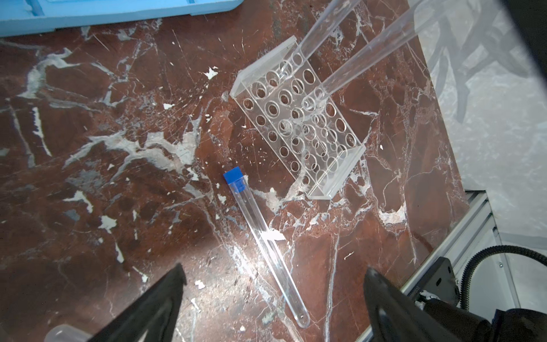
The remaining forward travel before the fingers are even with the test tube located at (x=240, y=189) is 3 inches.
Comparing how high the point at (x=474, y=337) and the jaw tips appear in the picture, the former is lower.
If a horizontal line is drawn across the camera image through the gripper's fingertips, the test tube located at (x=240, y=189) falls above it.
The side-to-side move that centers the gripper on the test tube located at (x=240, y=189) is 1 inch left.
